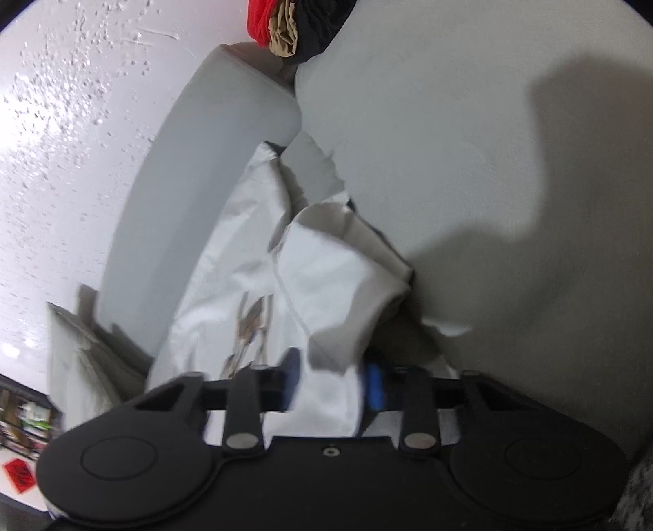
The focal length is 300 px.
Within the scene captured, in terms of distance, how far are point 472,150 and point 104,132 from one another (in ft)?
2.595

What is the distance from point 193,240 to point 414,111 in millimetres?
563

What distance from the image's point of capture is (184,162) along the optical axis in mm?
515

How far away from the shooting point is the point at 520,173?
89mm

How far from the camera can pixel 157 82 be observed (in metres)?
0.481

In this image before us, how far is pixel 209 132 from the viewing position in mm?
484

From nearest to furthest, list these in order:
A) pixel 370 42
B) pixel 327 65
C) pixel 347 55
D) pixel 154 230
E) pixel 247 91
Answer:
pixel 370 42 < pixel 347 55 < pixel 327 65 < pixel 247 91 < pixel 154 230

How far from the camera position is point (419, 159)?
0.474ft

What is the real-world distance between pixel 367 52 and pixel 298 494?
0.287m

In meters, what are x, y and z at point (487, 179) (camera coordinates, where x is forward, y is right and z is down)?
(0.104, 0.060, -0.041)

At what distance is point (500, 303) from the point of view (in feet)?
0.326

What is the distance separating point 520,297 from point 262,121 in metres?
0.514

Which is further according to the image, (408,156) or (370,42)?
(370,42)

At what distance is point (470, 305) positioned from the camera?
0.114 meters

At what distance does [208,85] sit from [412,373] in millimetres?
586

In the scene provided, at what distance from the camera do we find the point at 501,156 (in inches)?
3.78

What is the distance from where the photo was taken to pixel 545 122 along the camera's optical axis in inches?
3.00

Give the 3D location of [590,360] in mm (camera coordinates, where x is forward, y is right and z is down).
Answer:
(63, 75, 22)

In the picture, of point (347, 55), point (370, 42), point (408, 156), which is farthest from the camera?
point (347, 55)

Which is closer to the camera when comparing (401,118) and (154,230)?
(401,118)

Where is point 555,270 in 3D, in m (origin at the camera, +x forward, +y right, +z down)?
(0.077, 0.070, -0.004)

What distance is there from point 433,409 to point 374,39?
0.878 ft

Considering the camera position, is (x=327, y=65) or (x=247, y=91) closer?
(x=327, y=65)
